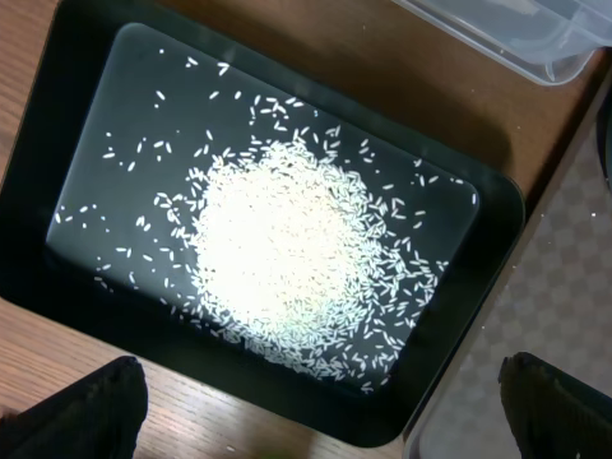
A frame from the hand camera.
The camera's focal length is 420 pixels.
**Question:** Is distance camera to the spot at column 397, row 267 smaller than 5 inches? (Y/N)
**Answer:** N

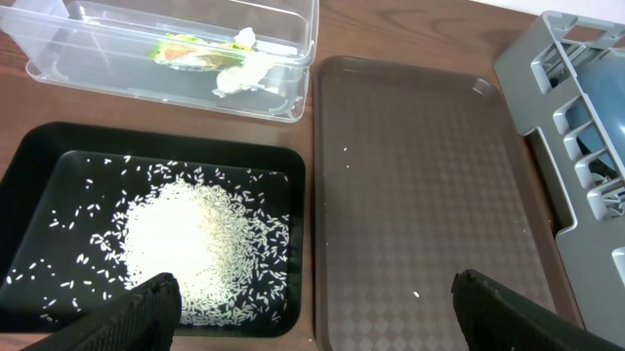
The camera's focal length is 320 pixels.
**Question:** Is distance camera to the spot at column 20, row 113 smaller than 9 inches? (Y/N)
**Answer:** N

